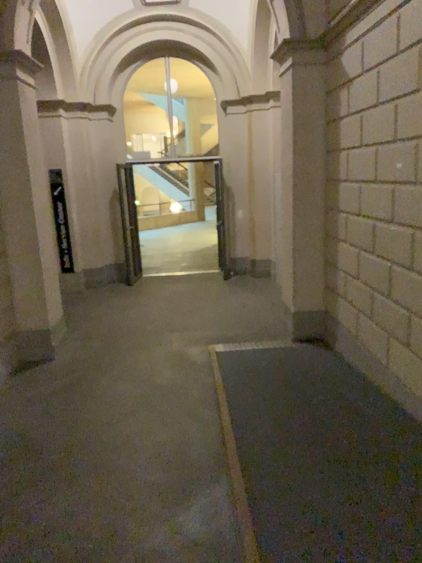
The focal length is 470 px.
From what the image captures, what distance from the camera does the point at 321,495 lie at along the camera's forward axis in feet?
7.87

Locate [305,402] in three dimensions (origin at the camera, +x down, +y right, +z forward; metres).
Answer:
(0.92, 0.70, 3.56)

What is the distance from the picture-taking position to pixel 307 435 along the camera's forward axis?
3.04 meters

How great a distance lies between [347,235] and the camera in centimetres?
435

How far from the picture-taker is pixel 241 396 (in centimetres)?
376

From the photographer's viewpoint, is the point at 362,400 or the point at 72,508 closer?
the point at 72,508

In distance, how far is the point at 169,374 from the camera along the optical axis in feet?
15.2

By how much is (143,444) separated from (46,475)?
671 millimetres

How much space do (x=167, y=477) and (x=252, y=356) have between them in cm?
197

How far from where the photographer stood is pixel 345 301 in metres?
4.59

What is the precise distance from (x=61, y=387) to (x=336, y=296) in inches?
114

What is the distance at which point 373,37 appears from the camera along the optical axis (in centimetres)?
350

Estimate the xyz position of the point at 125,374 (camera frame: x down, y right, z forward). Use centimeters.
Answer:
(93, -85, 467)

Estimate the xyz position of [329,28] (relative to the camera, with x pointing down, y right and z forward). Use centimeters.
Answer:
(-231, 108, 435)

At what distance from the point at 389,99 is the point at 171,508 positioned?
300cm

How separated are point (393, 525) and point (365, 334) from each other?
2024 millimetres

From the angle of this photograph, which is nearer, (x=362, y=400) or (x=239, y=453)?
(x=239, y=453)

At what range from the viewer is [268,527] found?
2176mm

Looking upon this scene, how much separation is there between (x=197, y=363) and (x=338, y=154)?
2.49m

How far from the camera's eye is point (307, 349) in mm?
4980
